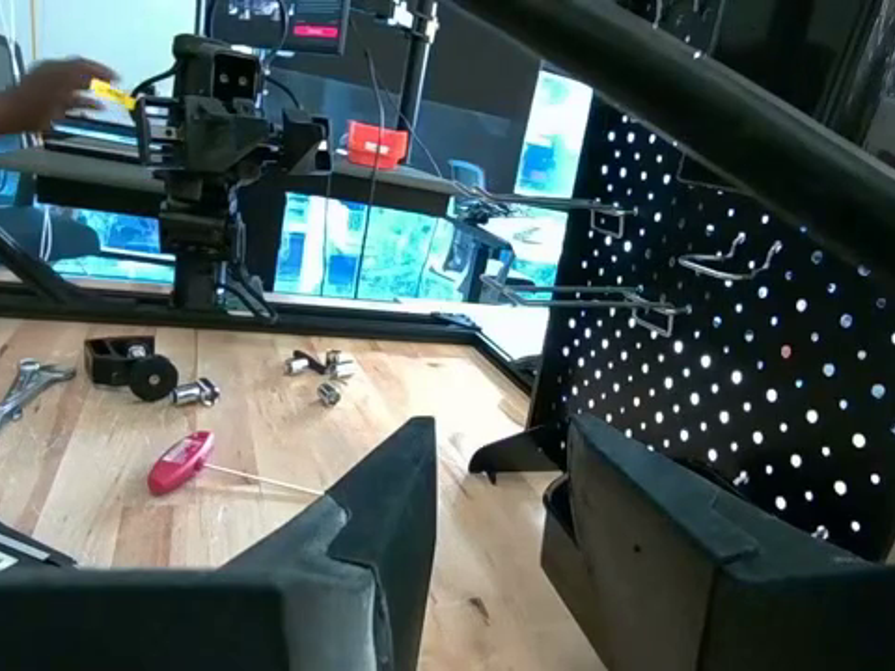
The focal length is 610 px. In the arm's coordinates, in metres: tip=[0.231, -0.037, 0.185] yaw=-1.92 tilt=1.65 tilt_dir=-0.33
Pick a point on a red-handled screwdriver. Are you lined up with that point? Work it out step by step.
Red-handled screwdriver: pixel (179, 465)
Going straight down, the gripper lands: below the image
Error right in the image ≈ -0.165 m
Error up in the image ≈ 0.276 m
Image right, in the arm's axes = (cos(yaw), sin(yaw)) = (cos(-1.92), sin(-1.92)) = (-0.342, -0.940)
Image up, in the arm's axes = (-sin(yaw), cos(yaw)) = (0.940, -0.342)
Move = error right × image right + error up × image up = -0.165 × (-0.342, -0.940) + 0.276 × (0.940, -0.342) = (0.316, 0.061) m
Goal = tip + move = (0.231, -0.037) + (0.316, 0.061) = (0.547, 0.024) m
Length of the move = √(0.316² + 0.061²) = 0.322 m
Lined up (within 0.02 m)? 0.322 ≥ 0.02, so no
